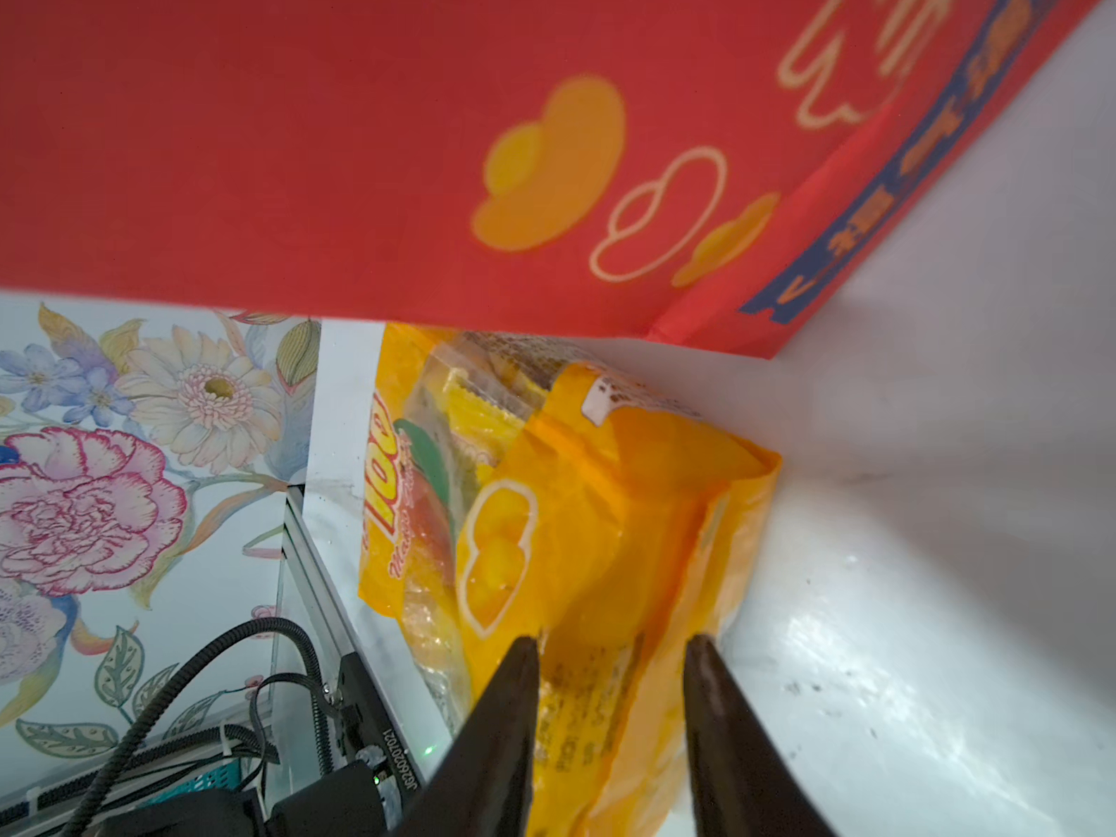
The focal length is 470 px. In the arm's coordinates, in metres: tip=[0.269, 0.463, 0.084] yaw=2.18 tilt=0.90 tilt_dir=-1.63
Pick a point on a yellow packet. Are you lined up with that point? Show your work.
Yellow packet: at (568, 539)
Going straight down, the gripper lands at: (612, 655)
Gap right in the picture ≈ -0.013 m
Gap up in the picture ≈ 0.019 m
Picture right, in the arm's axes = (cos(yaw), sin(yaw)) = (cos(2.18), sin(2.18)) = (-0.572, 0.820)
Picture up, in the arm's axes = (-sin(yaw), cos(yaw)) = (-0.820, -0.572)
Move = gap right · picture right + gap up · picture up = -0.013 · (-0.572, 0.820) + 0.019 · (-0.820, -0.572) = (-0.008, -0.022) m
Target = tip + move = (0.269, 0.463) + (-0.008, -0.022) = (0.261, 0.441) m
Length of the move = √((-0.008)² + (-0.022)²) = 0.023 m
Lined up (within 0.02 m)? 0.023 ≥ 0.02, so no
